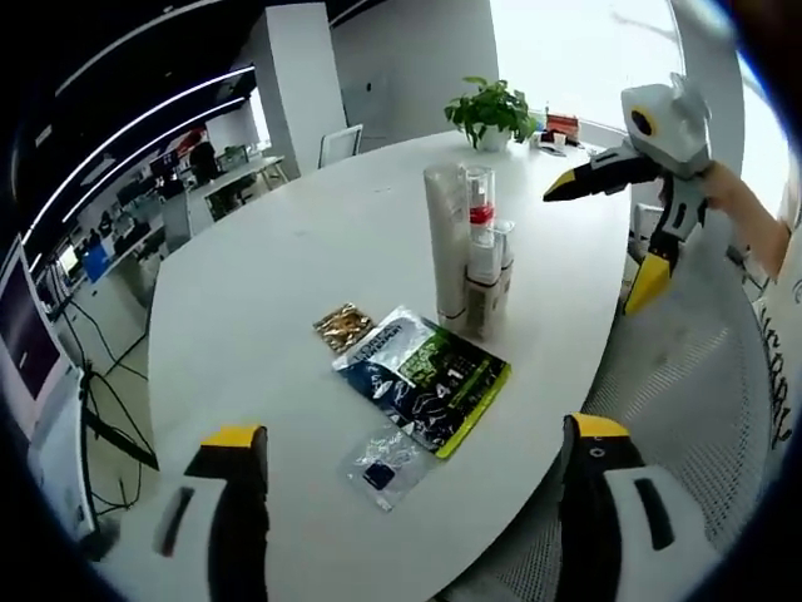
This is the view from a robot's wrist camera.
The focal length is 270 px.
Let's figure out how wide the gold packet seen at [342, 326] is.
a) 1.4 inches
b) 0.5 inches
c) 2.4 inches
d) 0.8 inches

c

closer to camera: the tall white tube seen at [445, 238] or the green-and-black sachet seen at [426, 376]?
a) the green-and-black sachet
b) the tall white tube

b

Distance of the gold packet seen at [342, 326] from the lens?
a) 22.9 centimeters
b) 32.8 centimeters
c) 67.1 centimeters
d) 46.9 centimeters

b

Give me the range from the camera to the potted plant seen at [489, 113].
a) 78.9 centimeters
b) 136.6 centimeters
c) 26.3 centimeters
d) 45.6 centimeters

a

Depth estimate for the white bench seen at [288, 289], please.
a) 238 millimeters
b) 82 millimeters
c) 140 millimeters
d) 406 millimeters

d

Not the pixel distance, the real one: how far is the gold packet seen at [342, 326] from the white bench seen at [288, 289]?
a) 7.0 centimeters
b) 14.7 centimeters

b

